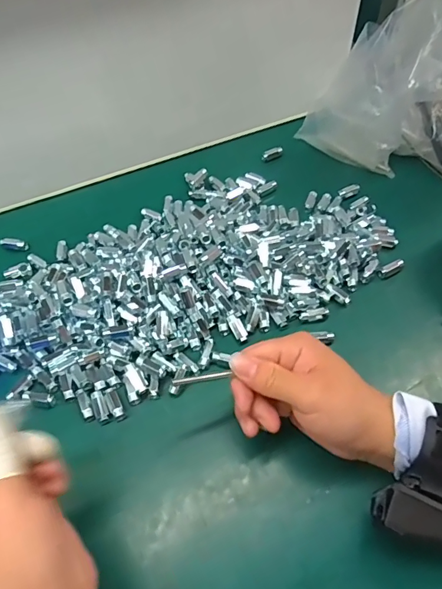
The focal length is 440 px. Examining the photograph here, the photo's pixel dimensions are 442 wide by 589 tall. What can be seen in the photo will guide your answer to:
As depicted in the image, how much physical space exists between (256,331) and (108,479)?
0.18 meters

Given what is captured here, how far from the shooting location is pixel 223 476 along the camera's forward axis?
35.1 centimetres

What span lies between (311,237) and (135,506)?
1.007 ft

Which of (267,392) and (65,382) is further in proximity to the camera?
(65,382)

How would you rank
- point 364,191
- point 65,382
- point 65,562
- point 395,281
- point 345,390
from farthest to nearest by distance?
point 364,191
point 395,281
point 65,382
point 345,390
point 65,562

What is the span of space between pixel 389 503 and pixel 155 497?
0.17 meters

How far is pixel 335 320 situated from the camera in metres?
0.43

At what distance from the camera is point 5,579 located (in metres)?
0.22

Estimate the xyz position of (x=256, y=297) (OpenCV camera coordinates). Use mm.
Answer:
(35, 3, 427)

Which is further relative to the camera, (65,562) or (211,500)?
(211,500)

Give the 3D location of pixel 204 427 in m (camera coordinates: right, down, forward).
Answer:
(-0.014, 0.114, 0.376)

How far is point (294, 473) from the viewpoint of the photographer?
35.2cm

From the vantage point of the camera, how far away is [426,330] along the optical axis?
421 millimetres

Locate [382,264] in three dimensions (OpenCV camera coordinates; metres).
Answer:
(0.169, -0.031, 0.459)

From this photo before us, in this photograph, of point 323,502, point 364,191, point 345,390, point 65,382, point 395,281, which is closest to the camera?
point 345,390

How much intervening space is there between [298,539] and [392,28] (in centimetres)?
52.1

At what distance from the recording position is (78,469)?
34.7cm

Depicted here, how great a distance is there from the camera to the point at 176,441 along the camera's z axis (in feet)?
1.22

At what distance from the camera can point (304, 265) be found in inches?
17.17

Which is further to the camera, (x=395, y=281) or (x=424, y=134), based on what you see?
(x=424, y=134)

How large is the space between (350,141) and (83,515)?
1.581 ft

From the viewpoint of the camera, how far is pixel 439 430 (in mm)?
296

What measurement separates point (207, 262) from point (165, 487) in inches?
8.02
